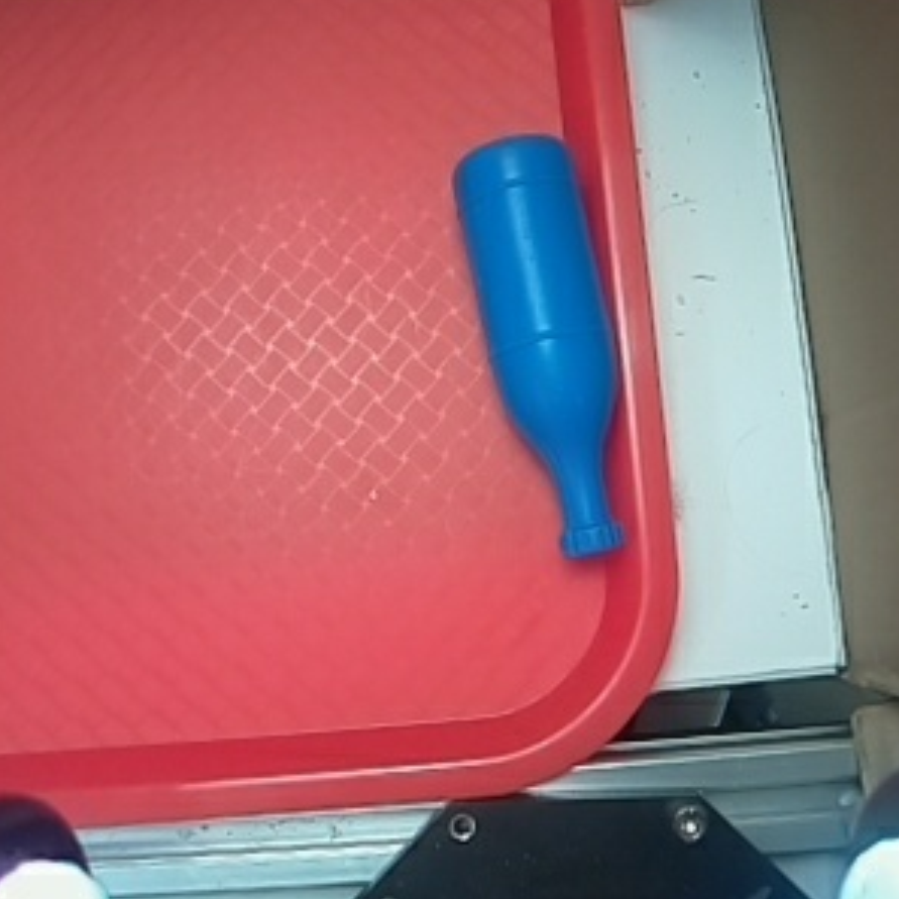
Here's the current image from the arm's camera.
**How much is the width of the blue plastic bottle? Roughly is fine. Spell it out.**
three centimetres

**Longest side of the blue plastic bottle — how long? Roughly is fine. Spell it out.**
eleven centimetres

